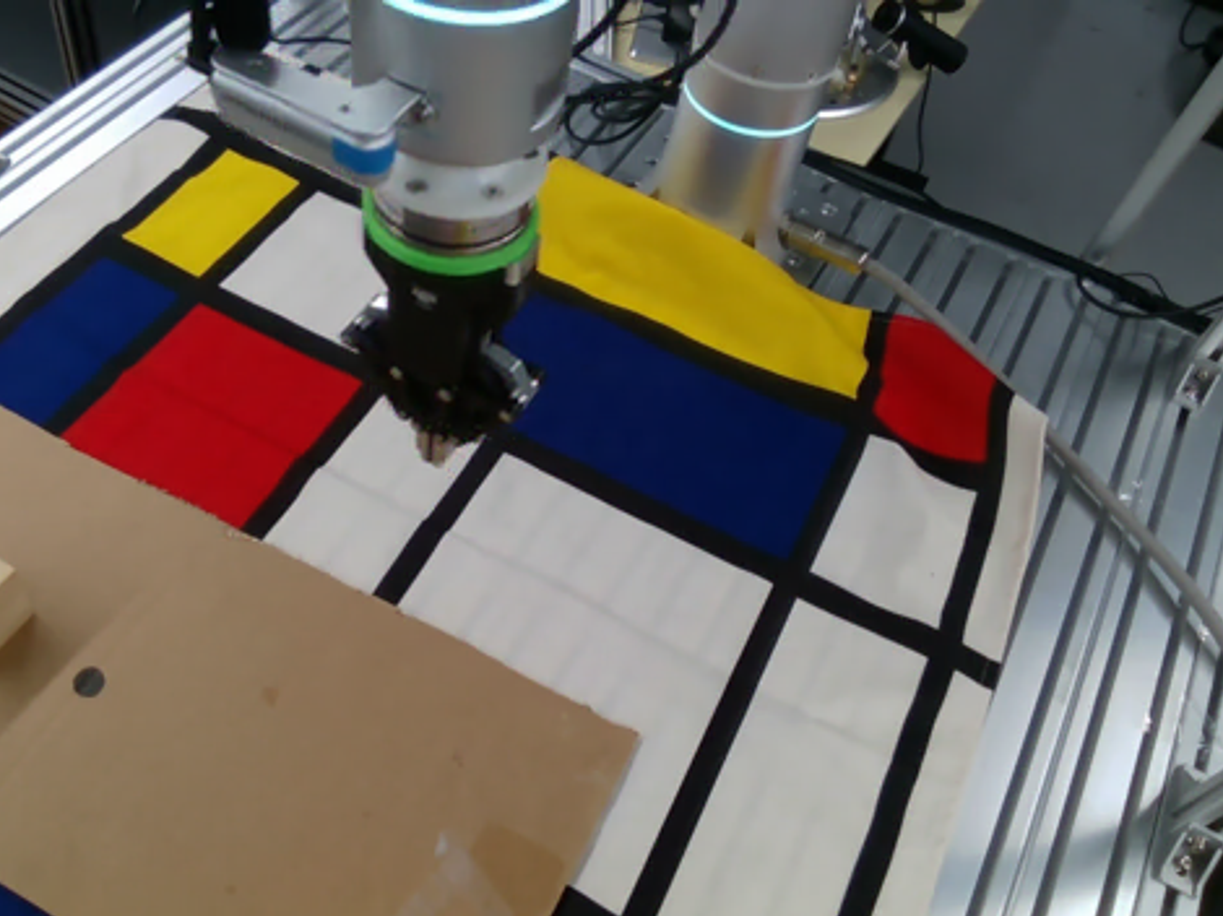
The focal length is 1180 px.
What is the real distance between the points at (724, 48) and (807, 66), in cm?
7.0
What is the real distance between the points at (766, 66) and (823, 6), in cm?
6.4
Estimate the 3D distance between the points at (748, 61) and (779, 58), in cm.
2.5
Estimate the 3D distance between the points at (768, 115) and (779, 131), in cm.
2.1
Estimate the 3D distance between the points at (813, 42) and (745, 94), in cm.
6.9
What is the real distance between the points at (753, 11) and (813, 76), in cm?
7.9
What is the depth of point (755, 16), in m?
0.940
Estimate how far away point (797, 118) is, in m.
1.010
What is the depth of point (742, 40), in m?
0.958
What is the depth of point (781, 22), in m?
0.934
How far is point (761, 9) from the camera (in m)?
0.935
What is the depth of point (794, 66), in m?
0.963
